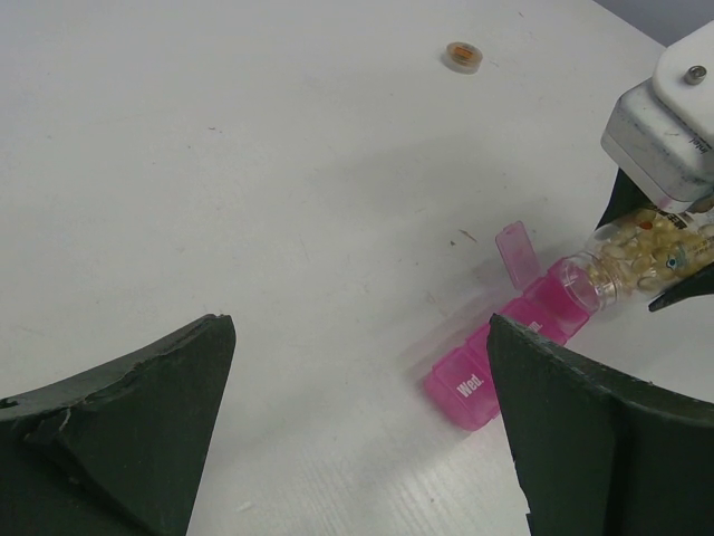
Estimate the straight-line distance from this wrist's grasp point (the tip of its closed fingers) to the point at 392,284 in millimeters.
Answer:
141

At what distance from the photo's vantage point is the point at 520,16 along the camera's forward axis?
56.3 cm

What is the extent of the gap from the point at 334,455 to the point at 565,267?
0.578 ft

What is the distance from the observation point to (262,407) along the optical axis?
0.231 metres

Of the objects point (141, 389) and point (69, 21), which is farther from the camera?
point (69, 21)

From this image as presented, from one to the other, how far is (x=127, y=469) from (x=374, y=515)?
6.17 inches

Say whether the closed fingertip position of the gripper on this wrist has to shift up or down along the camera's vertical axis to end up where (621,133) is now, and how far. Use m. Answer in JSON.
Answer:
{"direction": "up", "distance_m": 0.067}

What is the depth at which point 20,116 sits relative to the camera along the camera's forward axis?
1.061 ft

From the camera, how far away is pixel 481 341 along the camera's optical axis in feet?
0.811

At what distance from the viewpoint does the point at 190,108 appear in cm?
35.7

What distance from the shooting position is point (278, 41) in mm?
435

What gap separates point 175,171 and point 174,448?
0.838 ft

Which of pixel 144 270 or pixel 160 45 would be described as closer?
pixel 144 270

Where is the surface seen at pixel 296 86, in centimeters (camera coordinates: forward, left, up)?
(39.7, 5.6, 16.9)

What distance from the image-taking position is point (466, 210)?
0.340 m

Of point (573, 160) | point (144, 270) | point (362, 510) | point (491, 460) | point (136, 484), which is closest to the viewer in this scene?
point (136, 484)

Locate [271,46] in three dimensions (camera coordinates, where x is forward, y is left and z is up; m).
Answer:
(0.429, 0.085, 0.223)

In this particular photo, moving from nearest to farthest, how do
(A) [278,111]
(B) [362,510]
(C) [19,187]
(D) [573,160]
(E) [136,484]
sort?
(E) [136,484], (B) [362,510], (C) [19,187], (A) [278,111], (D) [573,160]

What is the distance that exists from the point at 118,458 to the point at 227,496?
0.143 metres

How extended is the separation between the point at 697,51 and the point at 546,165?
259mm

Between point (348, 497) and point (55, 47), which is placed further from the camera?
point (55, 47)

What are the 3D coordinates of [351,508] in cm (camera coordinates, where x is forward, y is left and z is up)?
(21.0, 0.3, -11.4)

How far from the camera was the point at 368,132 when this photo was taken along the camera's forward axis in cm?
37.5

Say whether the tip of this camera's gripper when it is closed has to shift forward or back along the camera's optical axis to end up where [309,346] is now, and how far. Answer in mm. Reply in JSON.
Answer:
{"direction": "forward", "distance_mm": 105}

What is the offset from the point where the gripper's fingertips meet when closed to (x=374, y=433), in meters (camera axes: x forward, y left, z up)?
(0.082, -0.009, -0.068)

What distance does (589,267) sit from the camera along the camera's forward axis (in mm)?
249

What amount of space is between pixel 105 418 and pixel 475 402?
0.614ft
